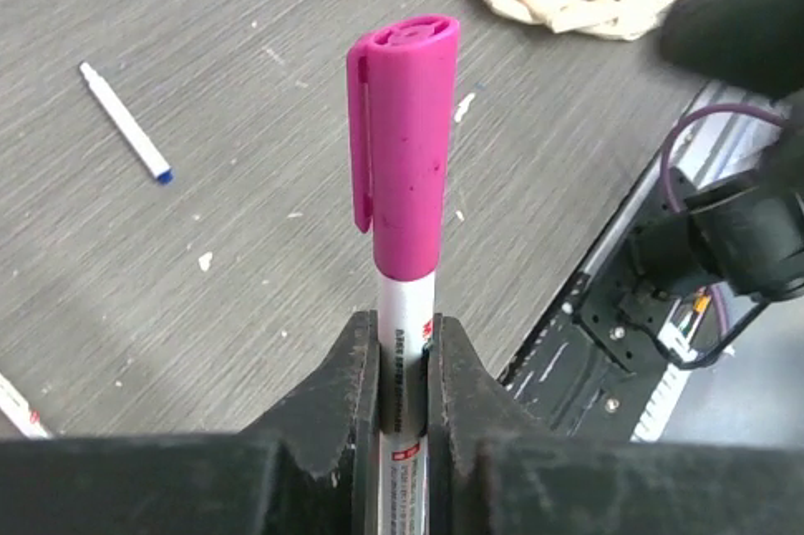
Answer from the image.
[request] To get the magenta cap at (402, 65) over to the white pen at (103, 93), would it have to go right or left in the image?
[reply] left
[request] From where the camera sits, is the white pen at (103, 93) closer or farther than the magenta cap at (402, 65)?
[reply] farther
